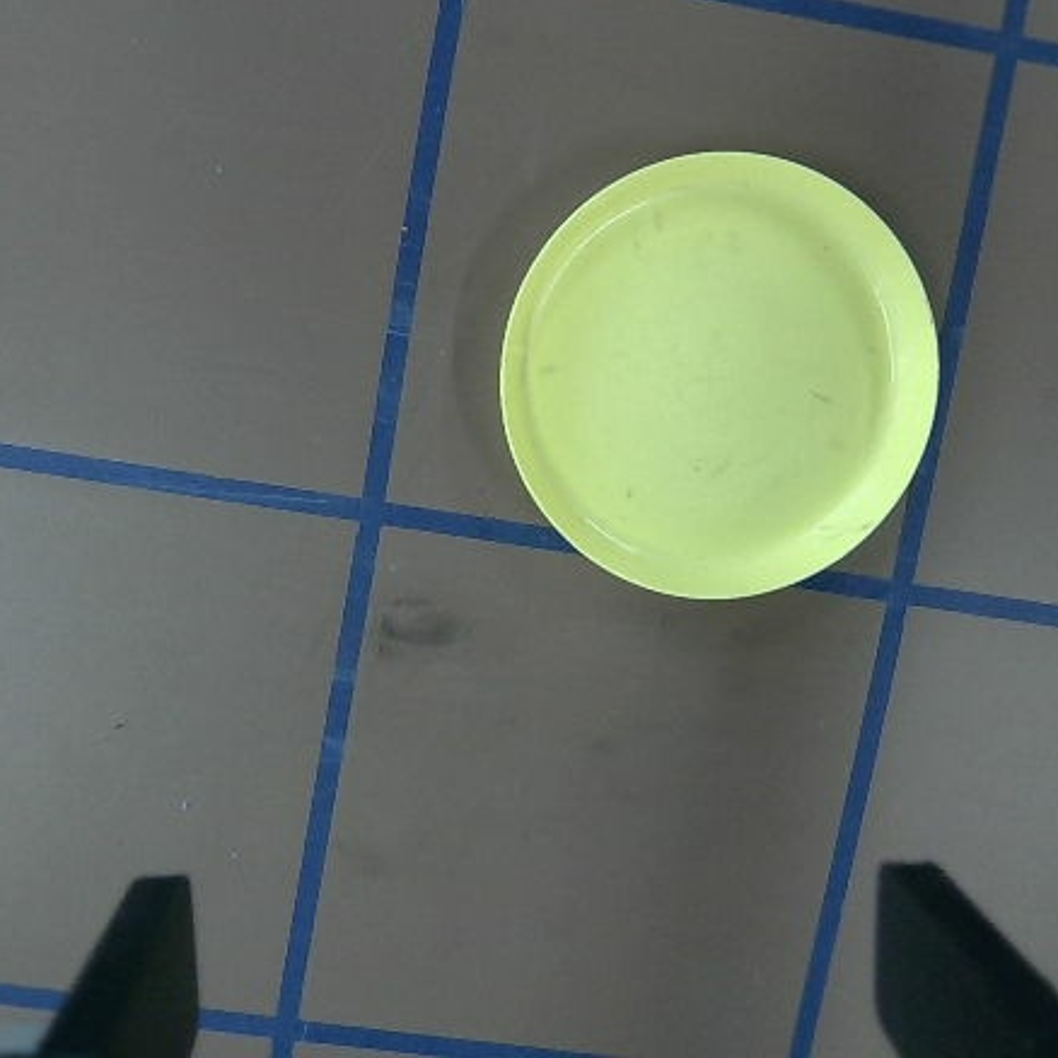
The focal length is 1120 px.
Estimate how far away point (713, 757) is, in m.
0.50
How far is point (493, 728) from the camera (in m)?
0.49
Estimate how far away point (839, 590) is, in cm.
49.4
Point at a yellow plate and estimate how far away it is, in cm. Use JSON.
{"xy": [718, 351], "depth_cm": 47.4}
